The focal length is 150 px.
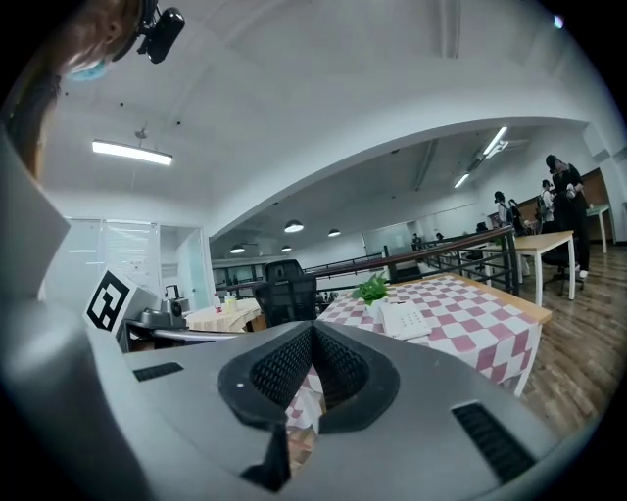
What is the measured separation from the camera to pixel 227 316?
1219 millimetres

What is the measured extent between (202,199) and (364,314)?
3929 millimetres

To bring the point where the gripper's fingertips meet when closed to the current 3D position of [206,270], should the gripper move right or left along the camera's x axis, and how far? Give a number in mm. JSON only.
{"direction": "left", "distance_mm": 2258}

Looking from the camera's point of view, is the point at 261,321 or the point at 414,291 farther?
the point at 261,321

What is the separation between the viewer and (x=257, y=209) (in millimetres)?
2339

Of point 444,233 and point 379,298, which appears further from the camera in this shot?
point 444,233

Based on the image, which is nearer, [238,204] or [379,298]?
[379,298]

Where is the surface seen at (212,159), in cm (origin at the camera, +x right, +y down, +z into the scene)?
(-207.5, -189.0, 244.4)

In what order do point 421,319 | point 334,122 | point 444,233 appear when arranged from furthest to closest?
point 444,233 → point 334,122 → point 421,319

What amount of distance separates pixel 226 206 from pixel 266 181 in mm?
1200

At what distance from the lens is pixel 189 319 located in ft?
3.911

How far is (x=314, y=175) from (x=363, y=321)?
66.26 inches

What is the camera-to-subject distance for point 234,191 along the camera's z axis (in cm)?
254.2

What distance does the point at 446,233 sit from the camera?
446.6cm

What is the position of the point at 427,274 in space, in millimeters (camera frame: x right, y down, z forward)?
(1096, 237, 1179)

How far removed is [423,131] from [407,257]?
1.338m

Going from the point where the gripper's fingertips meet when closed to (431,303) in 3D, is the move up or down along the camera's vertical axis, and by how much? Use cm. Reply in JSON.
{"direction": "down", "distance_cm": 22.5}

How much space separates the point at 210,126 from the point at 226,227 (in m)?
1.896

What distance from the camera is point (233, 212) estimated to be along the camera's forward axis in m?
2.529

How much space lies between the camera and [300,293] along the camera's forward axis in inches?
45.26

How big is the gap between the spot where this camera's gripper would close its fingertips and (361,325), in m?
0.651

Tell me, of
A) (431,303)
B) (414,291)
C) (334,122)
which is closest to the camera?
(431,303)

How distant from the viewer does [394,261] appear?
1303mm

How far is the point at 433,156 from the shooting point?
2949 mm

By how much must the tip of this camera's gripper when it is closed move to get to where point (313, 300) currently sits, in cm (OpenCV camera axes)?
(1.7, 37.3, 107.6)

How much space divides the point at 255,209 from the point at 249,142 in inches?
54.67

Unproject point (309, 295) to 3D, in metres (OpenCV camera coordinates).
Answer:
(-0.022, 0.370, 1.165)
